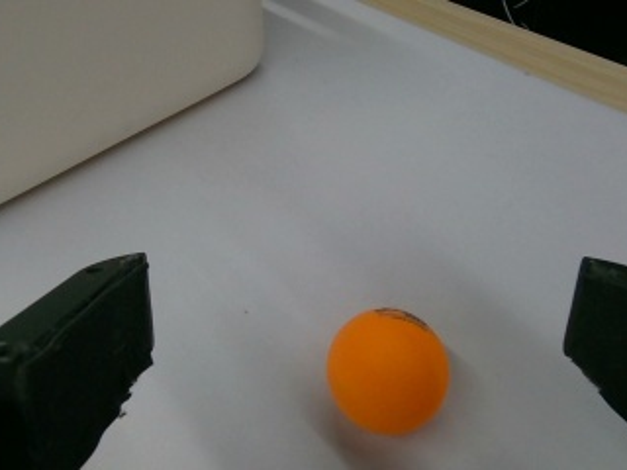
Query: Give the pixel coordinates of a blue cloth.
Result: no blue cloth in this image
Query: What is the direct line distance between point x=341, y=187 and point x=584, y=437, in cm? Just the number.
Result: 14.4
Query: How far is the ball from where the picture was taken, in cm? Just the number.
Result: 12.8
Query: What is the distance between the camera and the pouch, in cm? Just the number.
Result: not in view
